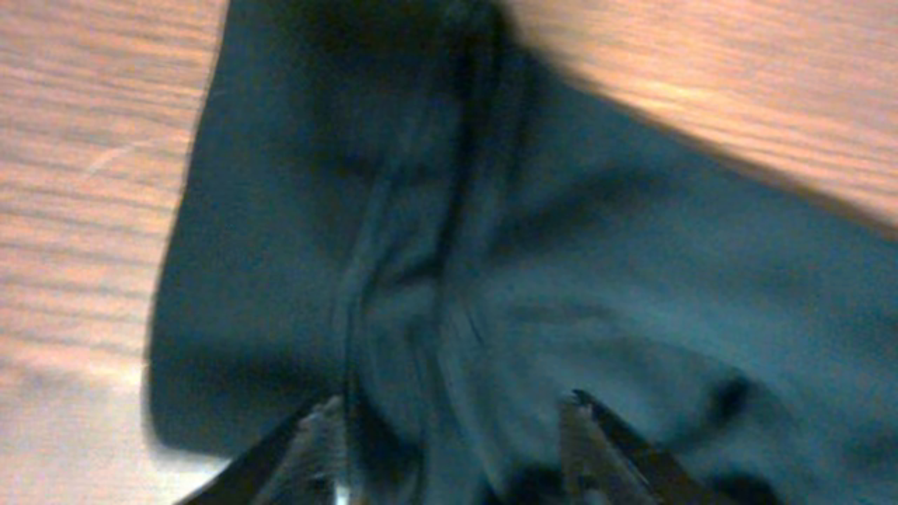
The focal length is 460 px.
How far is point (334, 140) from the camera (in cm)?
15.3
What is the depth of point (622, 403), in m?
0.189
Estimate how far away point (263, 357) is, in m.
0.165
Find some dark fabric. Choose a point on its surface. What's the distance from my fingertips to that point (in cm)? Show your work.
Where the fingertips would meet: at (448, 414), depth ≈ 9.5 cm
Dark fabric: at (463, 250), depth ≈ 16.6 cm
Ahead = object depth − fingertip depth = 16.6 − 9.5 = 7.1 cm
Right of the fingertips ≈ 0.5 cm
Down from the fingertips ≈ -3.5 cm
Total distance = √(ahead² + right² + down²) = √(7.1² + 0.5² + (-3.5)²) = 7.9 cm
